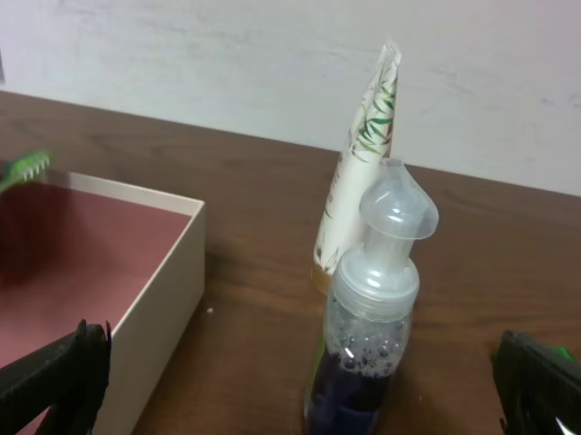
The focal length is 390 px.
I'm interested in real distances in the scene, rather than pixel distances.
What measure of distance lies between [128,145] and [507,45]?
500 millimetres

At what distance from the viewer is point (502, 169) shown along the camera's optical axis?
0.56 metres

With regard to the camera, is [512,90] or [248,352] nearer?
[248,352]

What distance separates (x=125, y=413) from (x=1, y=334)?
0.413ft

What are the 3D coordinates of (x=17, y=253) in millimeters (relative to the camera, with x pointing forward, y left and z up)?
(338, 232, -30)

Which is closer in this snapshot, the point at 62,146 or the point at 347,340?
the point at 347,340

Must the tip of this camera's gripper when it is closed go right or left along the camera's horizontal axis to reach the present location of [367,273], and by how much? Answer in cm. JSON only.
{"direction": "right", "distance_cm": 3.2}

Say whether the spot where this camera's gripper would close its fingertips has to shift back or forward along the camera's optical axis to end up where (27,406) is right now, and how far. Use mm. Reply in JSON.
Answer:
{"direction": "back", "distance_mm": 23}

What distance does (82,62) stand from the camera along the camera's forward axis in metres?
0.57

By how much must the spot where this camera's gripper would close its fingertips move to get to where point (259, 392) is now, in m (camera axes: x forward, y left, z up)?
(0.170, 0.023, -0.083)

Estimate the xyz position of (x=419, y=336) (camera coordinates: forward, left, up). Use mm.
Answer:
(320, -106, -98)

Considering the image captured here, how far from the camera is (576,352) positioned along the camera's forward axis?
0.33 m

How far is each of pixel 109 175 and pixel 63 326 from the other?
0.732ft

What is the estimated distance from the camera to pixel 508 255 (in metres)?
0.43

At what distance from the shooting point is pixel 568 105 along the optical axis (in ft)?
1.63

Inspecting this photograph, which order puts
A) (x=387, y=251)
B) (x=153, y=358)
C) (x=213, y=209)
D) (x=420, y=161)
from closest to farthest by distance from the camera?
(x=387, y=251) < (x=153, y=358) < (x=213, y=209) < (x=420, y=161)

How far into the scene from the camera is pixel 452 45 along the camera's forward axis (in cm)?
48.0

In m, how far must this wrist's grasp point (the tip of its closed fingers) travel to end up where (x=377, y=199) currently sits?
0.10

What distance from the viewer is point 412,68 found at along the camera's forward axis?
0.50m

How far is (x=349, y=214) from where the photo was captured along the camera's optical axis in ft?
0.97

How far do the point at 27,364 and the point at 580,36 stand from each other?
597 millimetres

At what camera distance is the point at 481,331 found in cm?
33.2

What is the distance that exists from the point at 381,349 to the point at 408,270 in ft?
0.12

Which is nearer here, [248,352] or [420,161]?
[248,352]

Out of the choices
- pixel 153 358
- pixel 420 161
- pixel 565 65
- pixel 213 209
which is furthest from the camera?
pixel 420 161

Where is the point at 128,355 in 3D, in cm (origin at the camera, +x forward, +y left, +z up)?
(20.0, 8.1, -7.0)

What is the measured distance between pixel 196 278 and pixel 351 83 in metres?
0.36
